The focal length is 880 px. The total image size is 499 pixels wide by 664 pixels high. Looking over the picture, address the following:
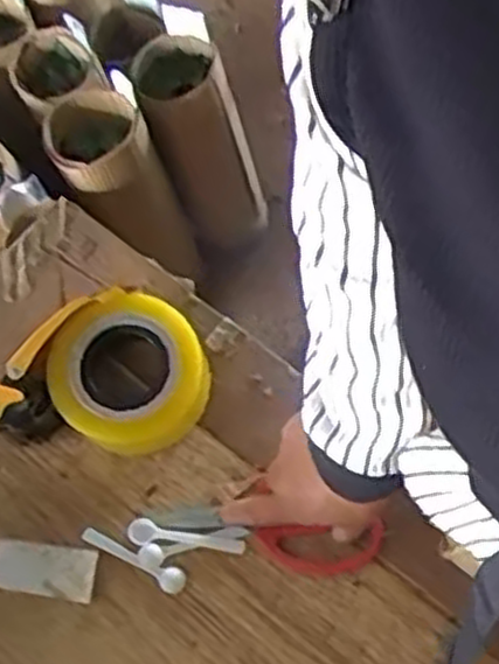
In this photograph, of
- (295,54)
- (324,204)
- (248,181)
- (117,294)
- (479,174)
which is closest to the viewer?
(479,174)

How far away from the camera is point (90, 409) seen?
698mm

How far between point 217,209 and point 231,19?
0.472 m

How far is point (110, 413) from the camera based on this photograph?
2.302 ft

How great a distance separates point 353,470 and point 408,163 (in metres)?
0.341

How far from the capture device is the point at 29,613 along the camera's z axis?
683mm

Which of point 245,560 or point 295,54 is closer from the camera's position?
point 295,54

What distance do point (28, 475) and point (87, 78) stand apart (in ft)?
2.243

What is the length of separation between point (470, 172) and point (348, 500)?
16.30 inches

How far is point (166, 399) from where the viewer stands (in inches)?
27.83

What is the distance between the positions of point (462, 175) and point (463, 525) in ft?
0.990

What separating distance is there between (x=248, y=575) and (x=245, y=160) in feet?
2.919

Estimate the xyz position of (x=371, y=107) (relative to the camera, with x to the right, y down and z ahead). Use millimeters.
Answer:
(33, -58, 242)

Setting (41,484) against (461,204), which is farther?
(41,484)

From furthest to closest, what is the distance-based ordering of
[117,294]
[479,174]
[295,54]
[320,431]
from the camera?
[117,294]
[320,431]
[295,54]
[479,174]

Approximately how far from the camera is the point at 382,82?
0.776ft

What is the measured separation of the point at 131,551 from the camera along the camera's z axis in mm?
690

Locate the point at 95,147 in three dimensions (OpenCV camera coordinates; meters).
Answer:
(-0.203, -0.240, 1.257)

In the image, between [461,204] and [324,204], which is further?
[324,204]

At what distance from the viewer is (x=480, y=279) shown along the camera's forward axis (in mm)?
219

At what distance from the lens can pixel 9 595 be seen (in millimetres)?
687

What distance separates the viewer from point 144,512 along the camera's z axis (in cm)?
70.5

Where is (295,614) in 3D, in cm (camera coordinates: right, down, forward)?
(3.5, 22.1, 66.5)
